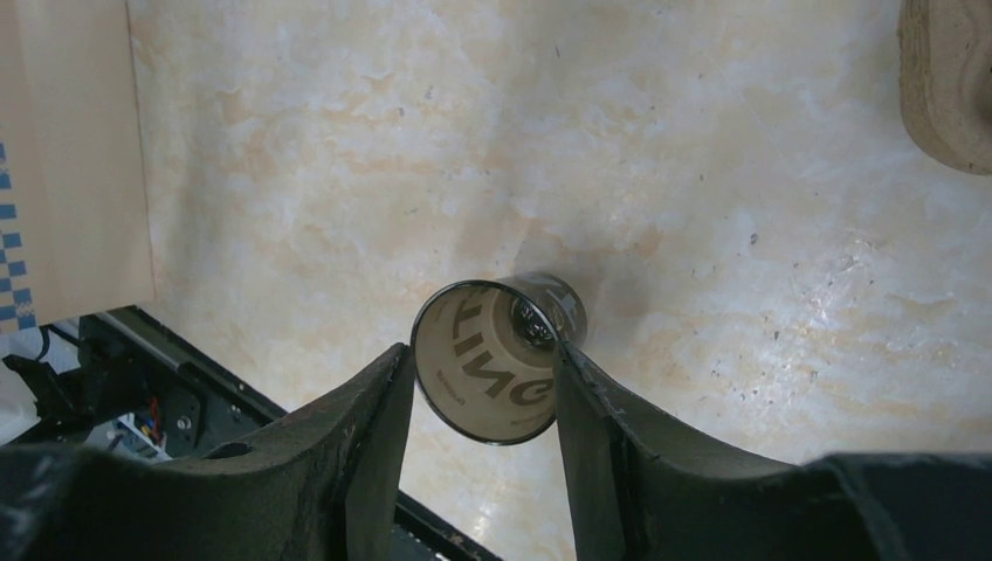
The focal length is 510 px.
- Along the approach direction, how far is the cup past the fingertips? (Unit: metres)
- 0.114 m
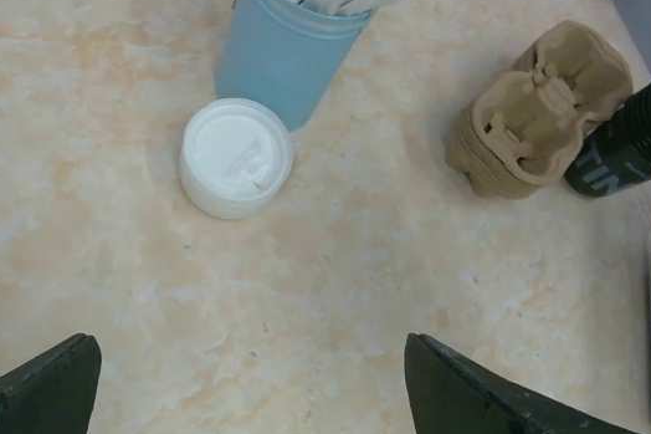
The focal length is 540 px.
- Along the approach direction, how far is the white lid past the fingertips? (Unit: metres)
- 0.290 m
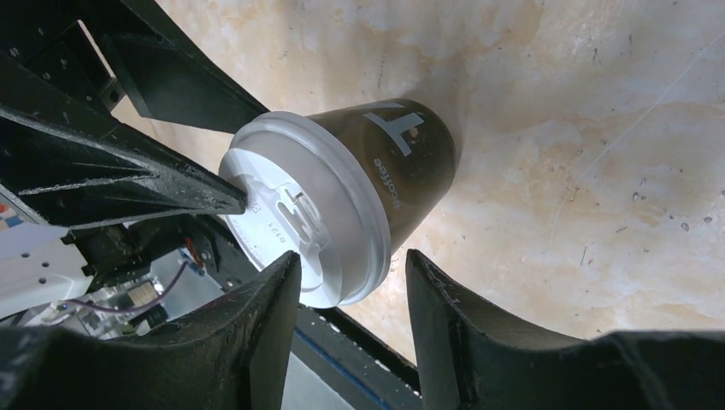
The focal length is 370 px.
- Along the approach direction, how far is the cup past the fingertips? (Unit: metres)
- 0.012 m
